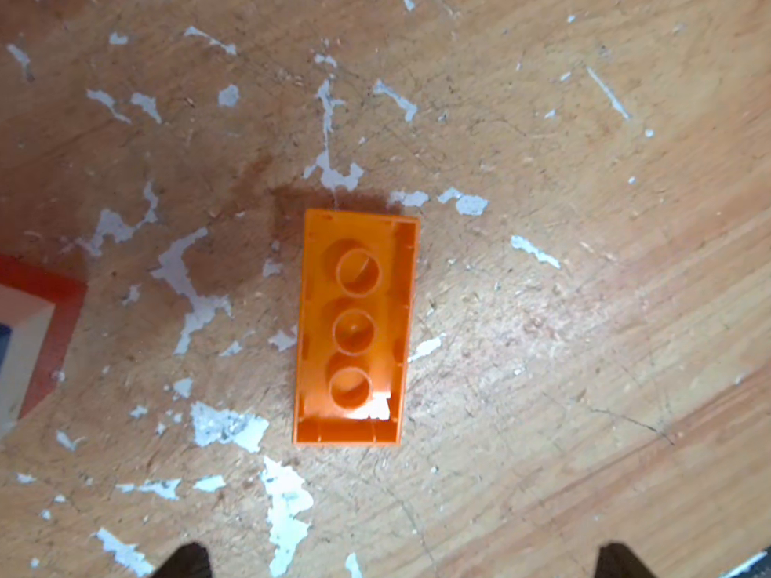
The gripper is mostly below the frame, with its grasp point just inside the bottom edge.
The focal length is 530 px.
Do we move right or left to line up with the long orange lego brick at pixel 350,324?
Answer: I'd say left.
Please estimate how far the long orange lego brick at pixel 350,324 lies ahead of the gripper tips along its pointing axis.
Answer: About 0.067 m along the axis.
